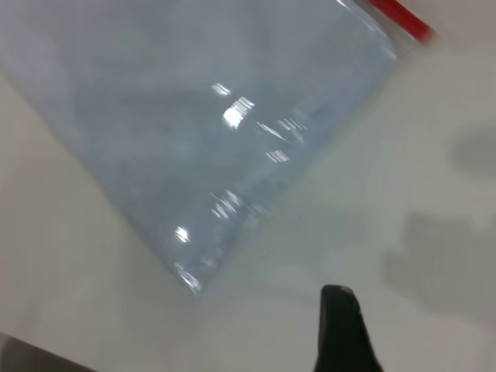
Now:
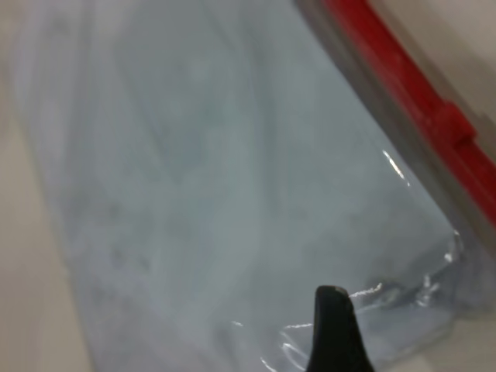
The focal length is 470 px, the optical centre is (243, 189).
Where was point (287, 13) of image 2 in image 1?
out of view
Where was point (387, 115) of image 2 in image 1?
out of view
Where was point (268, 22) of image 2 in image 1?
out of view
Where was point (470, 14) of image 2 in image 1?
out of view
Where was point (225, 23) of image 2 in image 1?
out of view
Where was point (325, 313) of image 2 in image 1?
on the gripper
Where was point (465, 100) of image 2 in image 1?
out of view
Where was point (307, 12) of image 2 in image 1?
out of view
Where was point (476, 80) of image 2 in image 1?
out of view
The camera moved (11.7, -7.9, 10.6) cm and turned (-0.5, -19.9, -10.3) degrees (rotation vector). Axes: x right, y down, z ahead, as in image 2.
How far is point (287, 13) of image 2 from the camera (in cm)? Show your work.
Same point in image 1: out of view, so can't triangulate
Estimated depth ≈ 15.6 cm
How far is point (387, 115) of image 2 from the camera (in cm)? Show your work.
Same point in image 1: out of view, so can't triangulate
Estimated depth ≈ 13.8 cm
